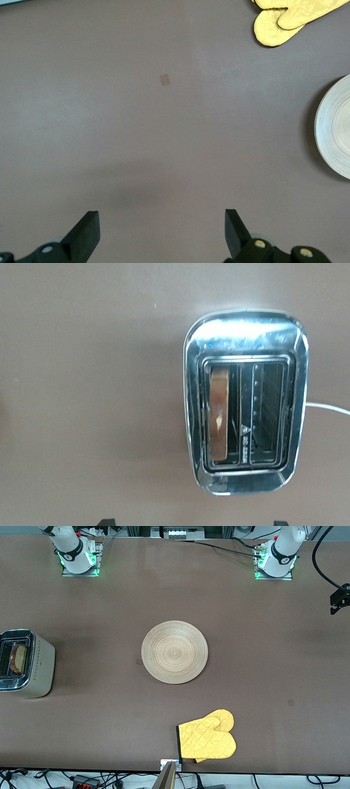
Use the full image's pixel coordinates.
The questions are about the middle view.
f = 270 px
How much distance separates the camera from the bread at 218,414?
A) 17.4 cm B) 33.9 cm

B) 33.9 cm

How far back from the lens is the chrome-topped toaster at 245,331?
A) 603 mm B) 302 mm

B) 302 mm

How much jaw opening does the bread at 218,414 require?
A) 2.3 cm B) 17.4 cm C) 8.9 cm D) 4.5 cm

A) 2.3 cm

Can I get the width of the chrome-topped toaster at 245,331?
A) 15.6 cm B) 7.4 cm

A) 15.6 cm

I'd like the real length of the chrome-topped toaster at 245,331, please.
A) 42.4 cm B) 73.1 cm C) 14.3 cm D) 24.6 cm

D) 24.6 cm

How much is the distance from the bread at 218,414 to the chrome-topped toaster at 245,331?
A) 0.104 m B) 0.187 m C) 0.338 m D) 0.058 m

A) 0.104 m

